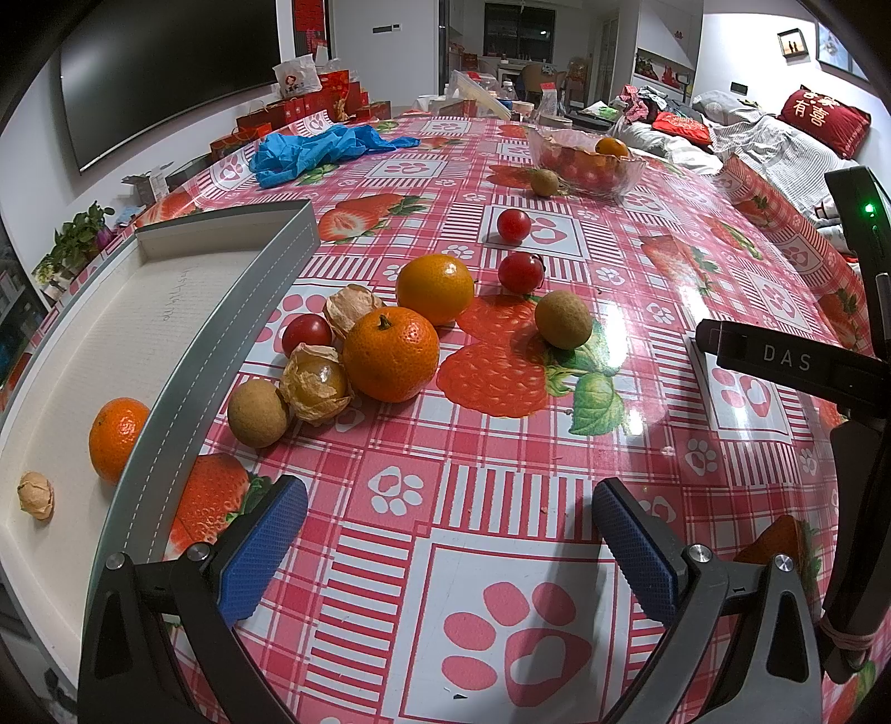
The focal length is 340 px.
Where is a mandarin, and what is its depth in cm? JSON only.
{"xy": [391, 350], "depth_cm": 11.8}
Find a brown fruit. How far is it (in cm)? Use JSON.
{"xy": [561, 315], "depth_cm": 14.0}
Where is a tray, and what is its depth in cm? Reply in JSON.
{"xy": [162, 328], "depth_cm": 16.0}
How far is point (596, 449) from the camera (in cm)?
12.3
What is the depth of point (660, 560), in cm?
6.2
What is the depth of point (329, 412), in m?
0.118
